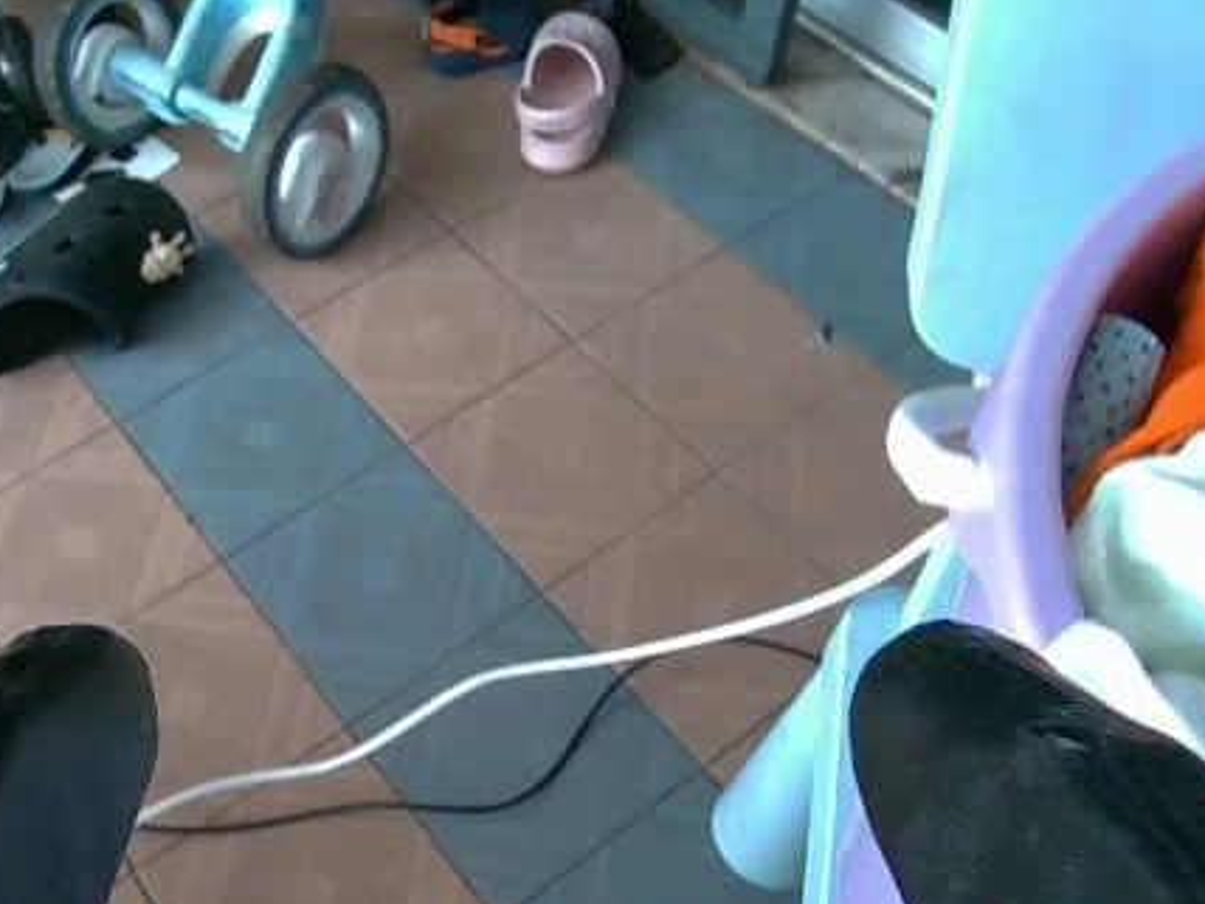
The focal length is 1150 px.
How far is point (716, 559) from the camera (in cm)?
94.7
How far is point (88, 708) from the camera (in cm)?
8.5
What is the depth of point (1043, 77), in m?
0.338
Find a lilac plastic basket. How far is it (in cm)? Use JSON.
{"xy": [1127, 266], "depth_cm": 28.3}
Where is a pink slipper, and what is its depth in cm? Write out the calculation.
Position in the image: (564, 91)
Endpoints: (545, 171), (590, 14)
Size in the image = sqrt((590 - 545)^2 + (171 - 14)^2) = 163 px
Real size ≈ 16.0 cm
Depth = focal length * real size / size in the image = 1150 * 16.0 / 163 = 112.9 cm
